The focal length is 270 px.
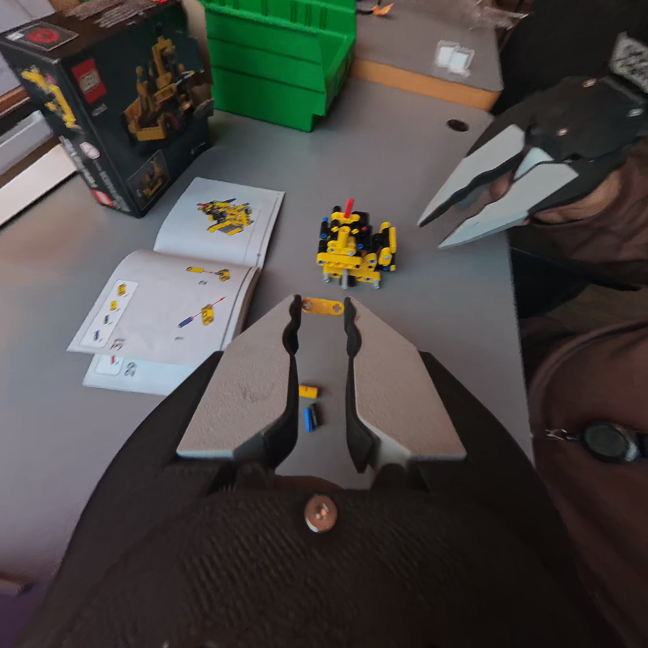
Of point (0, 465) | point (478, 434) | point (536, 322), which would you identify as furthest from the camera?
point (536, 322)

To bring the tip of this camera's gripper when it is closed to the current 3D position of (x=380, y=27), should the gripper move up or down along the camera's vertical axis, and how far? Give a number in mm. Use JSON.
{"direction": "up", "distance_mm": 566}

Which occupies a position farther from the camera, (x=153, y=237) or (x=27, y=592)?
(x=153, y=237)

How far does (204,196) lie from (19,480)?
0.270 meters

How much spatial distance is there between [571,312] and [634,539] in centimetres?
122.1

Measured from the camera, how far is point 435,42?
527mm

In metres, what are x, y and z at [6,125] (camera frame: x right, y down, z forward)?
(-0.236, -0.147, 0.202)

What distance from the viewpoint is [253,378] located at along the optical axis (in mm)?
83

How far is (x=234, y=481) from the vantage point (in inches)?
2.55

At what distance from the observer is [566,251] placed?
13.47 inches

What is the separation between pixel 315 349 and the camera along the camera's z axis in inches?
8.91

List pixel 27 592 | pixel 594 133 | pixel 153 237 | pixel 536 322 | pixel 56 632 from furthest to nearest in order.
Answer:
pixel 536 322 → pixel 153 237 → pixel 594 133 → pixel 27 592 → pixel 56 632

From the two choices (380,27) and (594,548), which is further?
(380,27)

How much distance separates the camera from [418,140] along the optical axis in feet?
1.314

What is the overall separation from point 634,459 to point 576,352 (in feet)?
0.365

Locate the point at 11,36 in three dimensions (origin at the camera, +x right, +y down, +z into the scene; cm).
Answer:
(-19.4, -17.8, 16.9)

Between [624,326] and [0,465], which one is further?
[624,326]

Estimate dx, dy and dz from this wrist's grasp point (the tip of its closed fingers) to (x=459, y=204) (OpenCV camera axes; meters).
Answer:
(0.139, -0.108, 0.126)

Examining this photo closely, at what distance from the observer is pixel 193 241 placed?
0.258m

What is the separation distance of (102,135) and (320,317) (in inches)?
8.52

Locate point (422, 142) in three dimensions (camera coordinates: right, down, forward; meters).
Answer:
(0.144, -0.266, 0.399)

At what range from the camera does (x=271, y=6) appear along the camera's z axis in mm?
415

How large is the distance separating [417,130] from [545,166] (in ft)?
0.894

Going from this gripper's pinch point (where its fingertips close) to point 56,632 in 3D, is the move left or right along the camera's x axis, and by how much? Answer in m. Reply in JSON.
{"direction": "left", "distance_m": 0.039}

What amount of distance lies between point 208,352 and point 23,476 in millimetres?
128

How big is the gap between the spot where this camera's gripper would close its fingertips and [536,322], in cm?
39.6

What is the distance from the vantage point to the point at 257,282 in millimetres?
252
